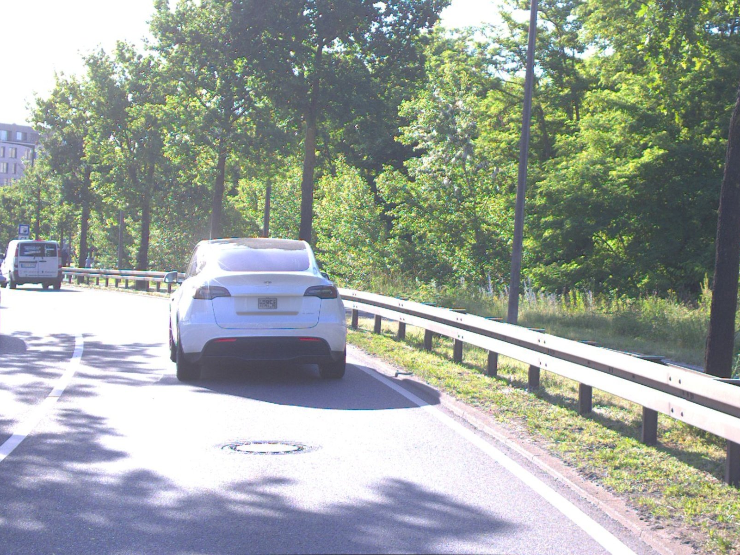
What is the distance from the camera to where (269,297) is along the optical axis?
16837 millimetres

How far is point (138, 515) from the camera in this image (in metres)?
8.94

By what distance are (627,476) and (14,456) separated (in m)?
4.44

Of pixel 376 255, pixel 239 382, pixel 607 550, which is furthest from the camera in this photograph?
pixel 376 255

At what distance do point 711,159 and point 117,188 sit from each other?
25.5 meters

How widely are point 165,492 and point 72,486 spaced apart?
27.0 inches

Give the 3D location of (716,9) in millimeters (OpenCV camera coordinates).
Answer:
(2511, -1929, 11488)

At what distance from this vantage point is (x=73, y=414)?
47.6 ft

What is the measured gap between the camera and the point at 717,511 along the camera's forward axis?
8.77 meters

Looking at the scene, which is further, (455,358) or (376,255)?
(376,255)

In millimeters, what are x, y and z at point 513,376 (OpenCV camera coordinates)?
(1595, 1093, 17656)

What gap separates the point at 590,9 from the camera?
46.7 metres

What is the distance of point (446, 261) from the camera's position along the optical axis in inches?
1960

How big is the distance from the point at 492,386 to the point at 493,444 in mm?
4036

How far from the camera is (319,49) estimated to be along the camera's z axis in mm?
35077

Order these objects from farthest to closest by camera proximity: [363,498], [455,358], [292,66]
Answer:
[292,66], [455,358], [363,498]

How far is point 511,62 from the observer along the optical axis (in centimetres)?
5420

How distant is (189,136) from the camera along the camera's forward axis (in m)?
47.5

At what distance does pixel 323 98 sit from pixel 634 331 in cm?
1019

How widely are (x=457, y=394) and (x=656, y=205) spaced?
85.9 feet

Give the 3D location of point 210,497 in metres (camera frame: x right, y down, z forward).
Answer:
(-0.97, 1.33, 9.66)

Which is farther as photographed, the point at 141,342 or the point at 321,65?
the point at 321,65

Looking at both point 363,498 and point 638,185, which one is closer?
point 363,498
